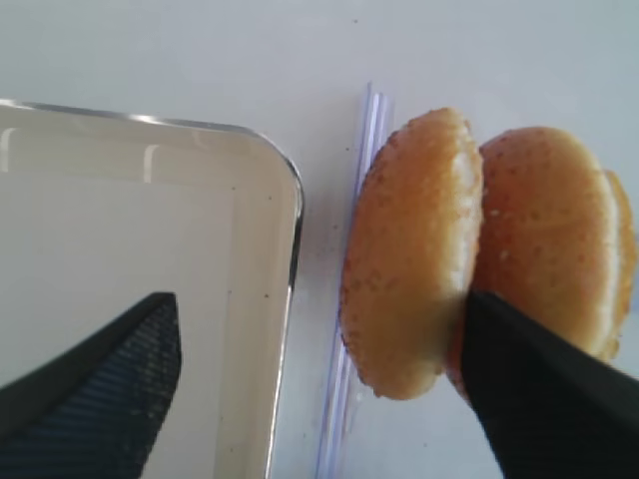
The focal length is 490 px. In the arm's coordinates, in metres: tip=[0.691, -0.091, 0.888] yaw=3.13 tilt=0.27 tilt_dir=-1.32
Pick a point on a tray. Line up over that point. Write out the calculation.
Tray: pixel (286, 298)
Spot straight below the gripper: (334, 257)
Gap right in the picture ≈ -0.022 m
Gap up in the picture ≈ -0.019 m
Picture right, in the arm's axes = (cos(yaw), sin(yaw)) = (cos(3.13), sin(3.13)) = (-1.000, 0.012)
Picture up, in the arm's axes = (-sin(yaw), cos(yaw)) = (-0.012, -1.000)
Move = gap right * picture right + gap up * picture up = -0.022 * (-1.000, 0.012) + (-0.019) * (-0.012, -1.000) = (0.022, 0.019) m
Goal = tip + move = (0.691, -0.091) + (0.022, 0.019) = (0.713, -0.072) m
Distance to move = sqrt(0.022^2 + 0.019^2) = 0.029 m
Lined up already (within 0.02 m)? 0.029 >= 0.02, so no
